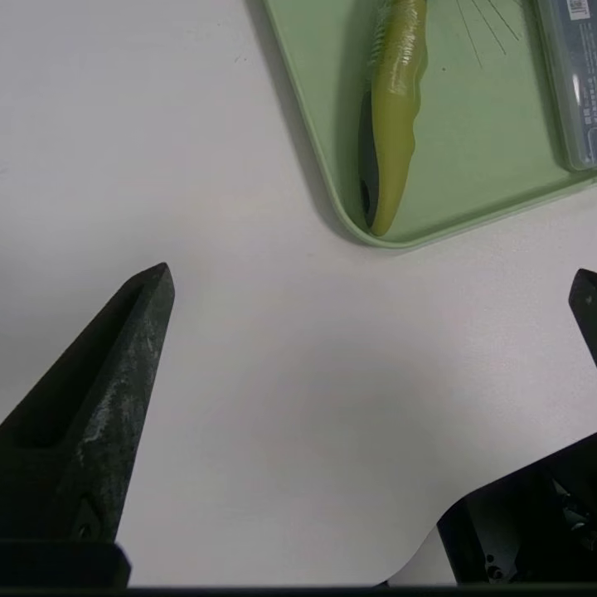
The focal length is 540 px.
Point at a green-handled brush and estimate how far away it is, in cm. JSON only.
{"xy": [398, 59], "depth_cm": 25.8}
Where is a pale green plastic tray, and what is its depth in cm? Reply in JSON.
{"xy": [490, 172], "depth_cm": 30.0}
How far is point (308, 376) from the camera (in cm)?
28.0
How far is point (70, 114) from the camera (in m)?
0.25
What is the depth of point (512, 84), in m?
0.30
